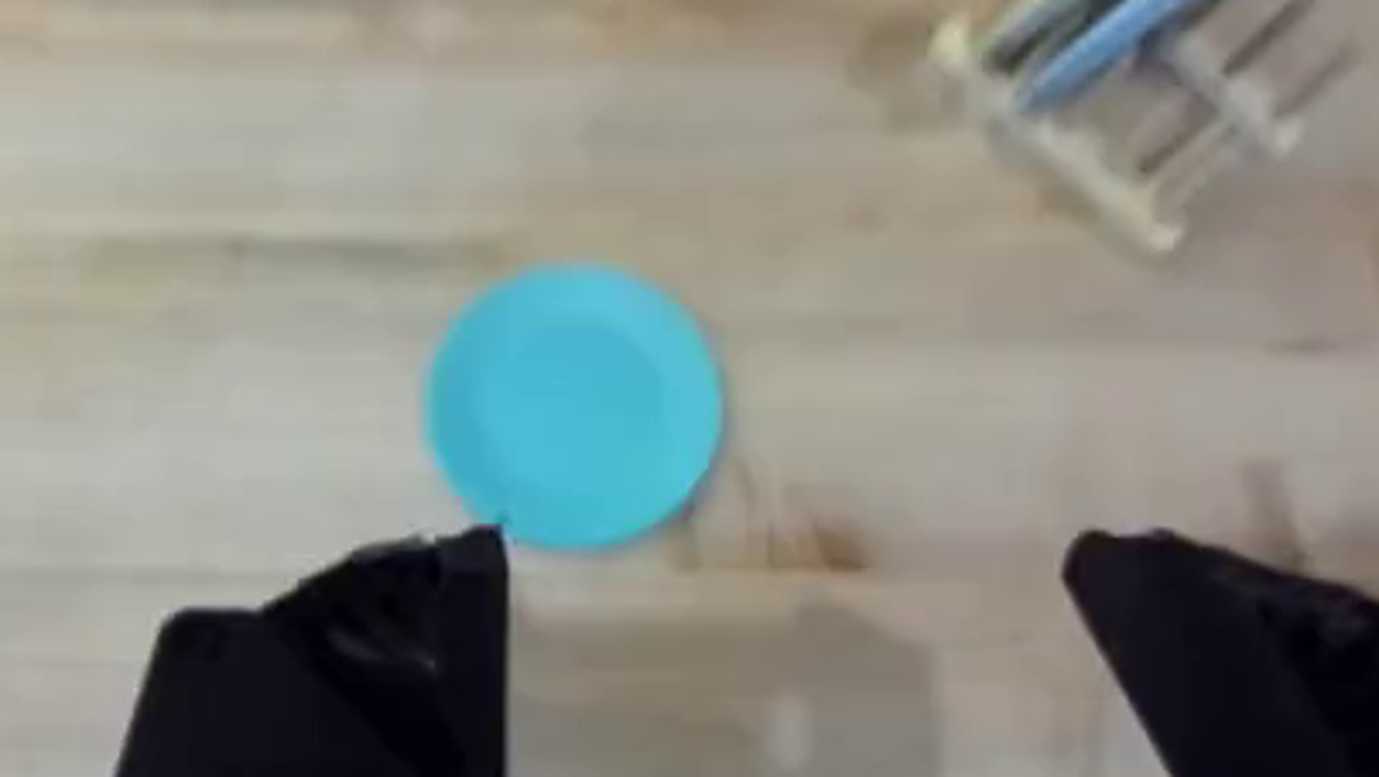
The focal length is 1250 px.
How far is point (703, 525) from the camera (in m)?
0.481
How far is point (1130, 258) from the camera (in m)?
0.500
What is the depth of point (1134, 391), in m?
0.489
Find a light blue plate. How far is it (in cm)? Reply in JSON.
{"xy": [573, 391], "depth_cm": 48.9}
